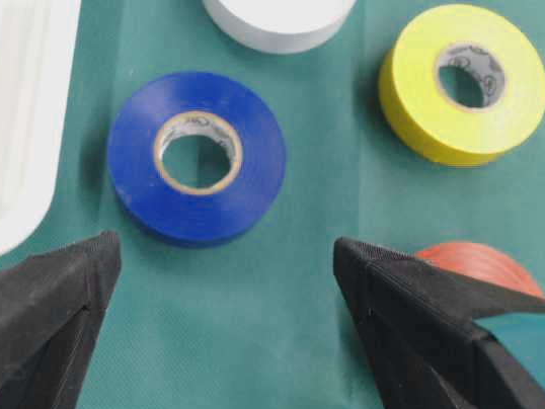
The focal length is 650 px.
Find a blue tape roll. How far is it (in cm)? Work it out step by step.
Location: (191, 102)
Edges: (134, 94), (259, 218)
Apparent size = sqrt((259 - 134)^2 + (218 - 94)^2) = 176 px
True size: about 7.4 cm
Distance from the camera = focal length * true size / apparent size = 650 * 7.4 / 176 = 27.3 cm
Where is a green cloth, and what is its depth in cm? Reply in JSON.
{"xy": [230, 340], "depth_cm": 26.7}
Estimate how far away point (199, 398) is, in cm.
26.0
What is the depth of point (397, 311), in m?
0.129
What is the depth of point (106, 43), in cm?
29.5
